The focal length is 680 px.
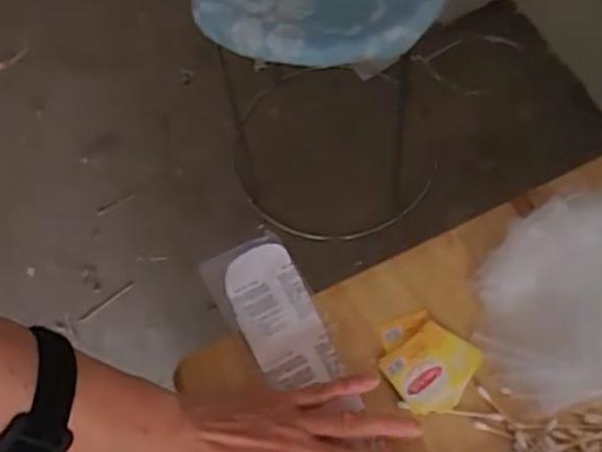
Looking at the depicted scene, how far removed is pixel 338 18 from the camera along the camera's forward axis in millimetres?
714

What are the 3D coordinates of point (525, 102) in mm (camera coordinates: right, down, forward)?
(368, -202, 1092)

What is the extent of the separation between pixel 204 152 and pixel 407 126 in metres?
0.341

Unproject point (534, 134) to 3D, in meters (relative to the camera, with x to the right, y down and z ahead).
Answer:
(0.375, -0.147, 1.069)

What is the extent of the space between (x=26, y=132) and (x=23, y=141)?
17 mm

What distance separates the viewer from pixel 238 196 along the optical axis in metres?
1.110

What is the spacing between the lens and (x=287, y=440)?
41.9cm

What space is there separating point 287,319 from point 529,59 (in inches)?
32.06

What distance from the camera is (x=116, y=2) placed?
4.206 ft

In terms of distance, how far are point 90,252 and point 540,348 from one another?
791mm

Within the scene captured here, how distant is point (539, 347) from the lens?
45.1cm

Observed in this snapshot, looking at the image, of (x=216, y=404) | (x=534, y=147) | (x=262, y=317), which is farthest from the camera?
(x=534, y=147)

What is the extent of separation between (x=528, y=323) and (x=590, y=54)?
0.809m

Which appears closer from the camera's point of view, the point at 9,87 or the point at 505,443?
the point at 505,443

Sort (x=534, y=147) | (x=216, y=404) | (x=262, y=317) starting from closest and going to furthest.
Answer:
(x=216, y=404) → (x=262, y=317) → (x=534, y=147)

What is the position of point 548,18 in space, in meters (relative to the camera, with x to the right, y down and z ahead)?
(0.414, -0.347, 1.110)

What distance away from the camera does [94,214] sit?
1108 millimetres

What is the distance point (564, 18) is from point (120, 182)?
77.8 cm

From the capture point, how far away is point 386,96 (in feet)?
3.567

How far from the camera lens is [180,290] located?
1.043 m

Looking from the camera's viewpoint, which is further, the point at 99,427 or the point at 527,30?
the point at 527,30

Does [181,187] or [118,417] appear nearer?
[118,417]

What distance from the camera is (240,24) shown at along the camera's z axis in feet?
2.373
